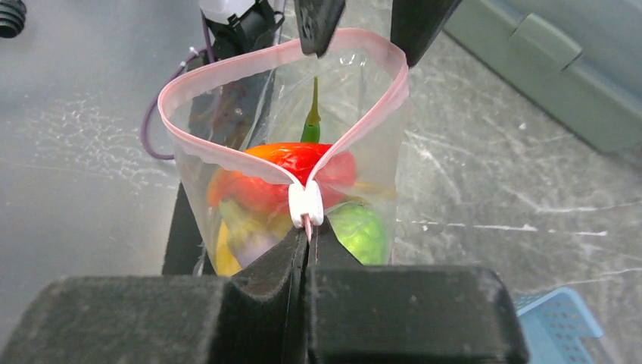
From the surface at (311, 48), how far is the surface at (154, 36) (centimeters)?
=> Close to 57.3 centimeters.
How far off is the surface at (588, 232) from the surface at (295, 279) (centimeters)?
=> Just about 60.0 centimeters.
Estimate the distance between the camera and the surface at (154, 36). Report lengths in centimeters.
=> The surface at (154, 36) sits about 58.1 centimeters away.
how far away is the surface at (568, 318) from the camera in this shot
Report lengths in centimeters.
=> Somewhere near 40.6 centimeters.
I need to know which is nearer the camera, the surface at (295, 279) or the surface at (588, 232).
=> The surface at (295, 279) is closest.
